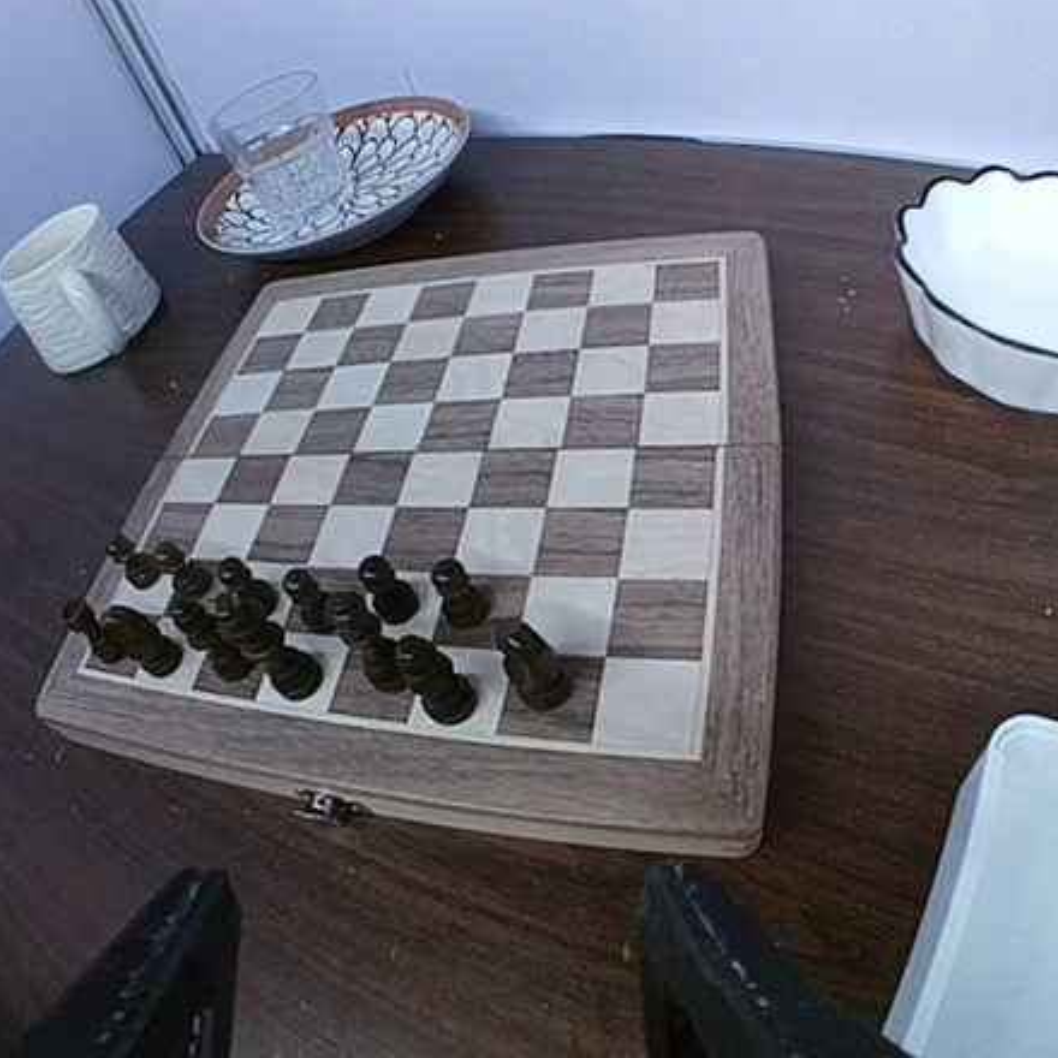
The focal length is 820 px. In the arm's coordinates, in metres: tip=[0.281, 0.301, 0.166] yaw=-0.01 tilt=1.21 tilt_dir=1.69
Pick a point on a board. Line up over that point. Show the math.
Board: at (486, 419)
Where the gripper would land: (616, 1018)
Offset right in the picture ≈ -0.018 m
Offset up in the picture ≈ 0.229 m
Picture right, in the arm's axes = (cos(yaw), sin(yaw)) = (cos(-0.01), sin(-0.01)) = (1.000, -0.010)
Picture up, in the arm's axes = (-sin(yaw), cos(yaw)) = (0.010, 1.000)
Move = offset right × picture right + offset up × picture up = -0.018 × (1.000, -0.010) + 0.229 × (0.010, 1.000) = (-0.016, 0.229) m
Target = tip + move = (0.281, 0.301) + (-0.016, 0.229) = (0.265, 0.530) m
Length of the move = √((-0.016)² + 0.229²) = 0.230 m
Already lined up (within 0.02 m)? 0.230 ≥ 0.02, so no
